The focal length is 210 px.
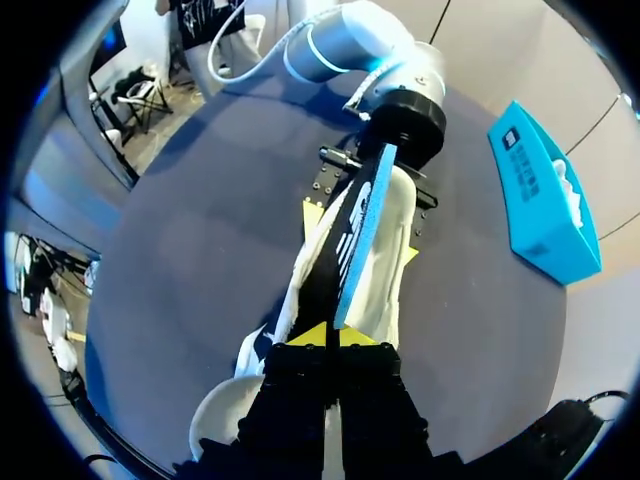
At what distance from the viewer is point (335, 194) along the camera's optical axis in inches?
7.63

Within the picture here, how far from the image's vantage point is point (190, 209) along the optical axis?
222mm

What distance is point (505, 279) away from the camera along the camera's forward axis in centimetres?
25.6

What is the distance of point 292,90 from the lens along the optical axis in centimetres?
32.7

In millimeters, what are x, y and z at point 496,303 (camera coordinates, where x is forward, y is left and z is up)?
(240, -246, -87)

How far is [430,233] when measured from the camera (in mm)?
259

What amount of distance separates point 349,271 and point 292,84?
0.430m

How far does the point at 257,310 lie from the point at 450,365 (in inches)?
9.47

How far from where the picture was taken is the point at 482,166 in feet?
1.108

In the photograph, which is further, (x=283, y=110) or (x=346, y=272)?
(x=283, y=110)

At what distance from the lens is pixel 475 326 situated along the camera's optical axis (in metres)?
0.225

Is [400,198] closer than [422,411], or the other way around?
[400,198]

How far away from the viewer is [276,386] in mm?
63

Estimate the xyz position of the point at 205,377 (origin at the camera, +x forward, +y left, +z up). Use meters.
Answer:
(0.164, 0.140, -0.143)

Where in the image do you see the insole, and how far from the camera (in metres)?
(362, 230), 0.097 metres

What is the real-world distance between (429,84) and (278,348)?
0.992 ft

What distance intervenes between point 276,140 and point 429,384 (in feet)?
1.272

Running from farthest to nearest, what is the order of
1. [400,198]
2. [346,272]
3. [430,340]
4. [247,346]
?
[430,340] → [247,346] → [400,198] → [346,272]
